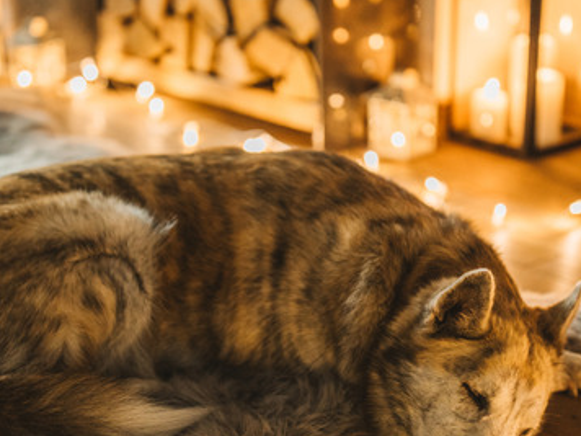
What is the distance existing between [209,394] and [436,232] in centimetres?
56

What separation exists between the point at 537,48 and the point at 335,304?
1.87m

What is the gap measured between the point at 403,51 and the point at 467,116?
342 millimetres

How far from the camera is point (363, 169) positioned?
2.32 meters

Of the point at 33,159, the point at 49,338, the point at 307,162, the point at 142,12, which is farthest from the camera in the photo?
the point at 142,12

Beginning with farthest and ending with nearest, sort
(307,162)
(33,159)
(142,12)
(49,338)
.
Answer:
(142,12) > (33,159) > (307,162) > (49,338)

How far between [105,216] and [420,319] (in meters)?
0.66

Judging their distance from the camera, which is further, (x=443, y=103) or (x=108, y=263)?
(x=443, y=103)

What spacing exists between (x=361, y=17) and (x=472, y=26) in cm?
42

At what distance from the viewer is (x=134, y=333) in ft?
6.81

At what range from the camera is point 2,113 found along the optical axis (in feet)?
13.7

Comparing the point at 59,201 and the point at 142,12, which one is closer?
the point at 59,201

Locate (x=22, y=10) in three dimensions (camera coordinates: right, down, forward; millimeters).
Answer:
(-1187, -915, 4759)

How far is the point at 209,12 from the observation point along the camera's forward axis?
13.8 ft

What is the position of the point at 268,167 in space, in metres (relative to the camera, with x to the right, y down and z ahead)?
(-0.05, -0.11, 2.28)

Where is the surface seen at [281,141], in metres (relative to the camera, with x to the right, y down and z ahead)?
(-0.03, -0.28, 3.91)

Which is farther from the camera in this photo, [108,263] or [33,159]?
[33,159]

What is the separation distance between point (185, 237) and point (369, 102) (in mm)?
1719

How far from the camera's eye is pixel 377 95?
3.75m

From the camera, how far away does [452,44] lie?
3827 millimetres

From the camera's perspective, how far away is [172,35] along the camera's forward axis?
175 inches

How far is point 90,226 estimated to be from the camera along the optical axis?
2071mm

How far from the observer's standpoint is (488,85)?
3.83m
